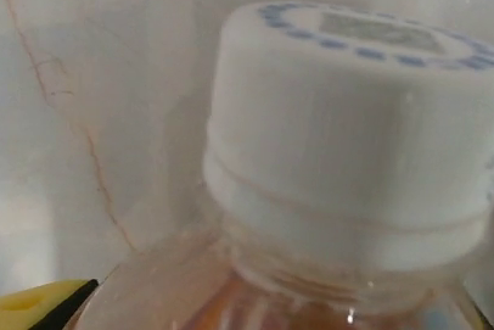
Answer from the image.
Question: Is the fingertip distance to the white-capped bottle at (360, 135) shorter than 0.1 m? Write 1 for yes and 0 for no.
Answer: 1

